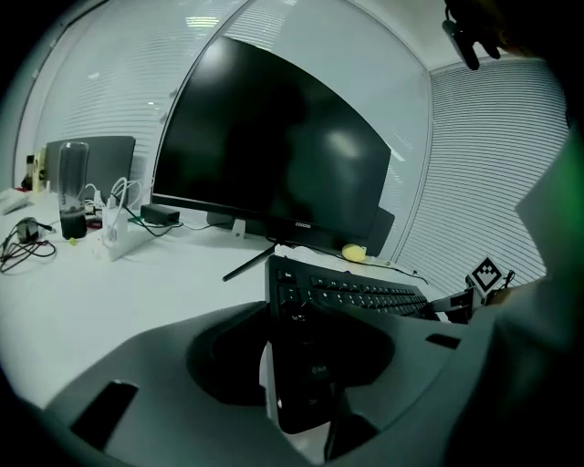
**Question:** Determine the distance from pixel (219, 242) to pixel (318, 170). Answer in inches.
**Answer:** 12.1 in

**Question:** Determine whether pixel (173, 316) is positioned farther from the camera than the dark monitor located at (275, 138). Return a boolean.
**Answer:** false

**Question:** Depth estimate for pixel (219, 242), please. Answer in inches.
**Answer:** 13.4 in

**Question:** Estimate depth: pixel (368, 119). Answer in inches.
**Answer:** 18.3 in

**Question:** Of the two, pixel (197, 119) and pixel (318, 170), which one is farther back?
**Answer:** pixel (318, 170)

